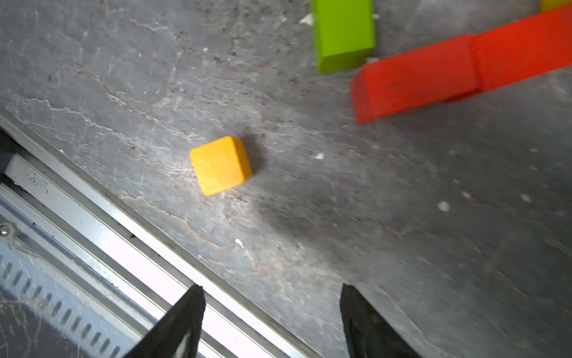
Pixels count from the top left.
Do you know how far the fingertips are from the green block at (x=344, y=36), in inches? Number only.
5.3
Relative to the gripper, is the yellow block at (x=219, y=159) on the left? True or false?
True
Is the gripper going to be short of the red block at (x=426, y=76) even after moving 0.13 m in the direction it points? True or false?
False
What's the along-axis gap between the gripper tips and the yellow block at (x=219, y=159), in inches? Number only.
2.2
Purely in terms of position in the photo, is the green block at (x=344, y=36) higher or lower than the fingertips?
Higher
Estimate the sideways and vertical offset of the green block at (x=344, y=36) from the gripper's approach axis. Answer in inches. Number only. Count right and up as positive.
[1.5, 4.1]
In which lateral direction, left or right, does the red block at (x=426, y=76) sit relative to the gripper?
right
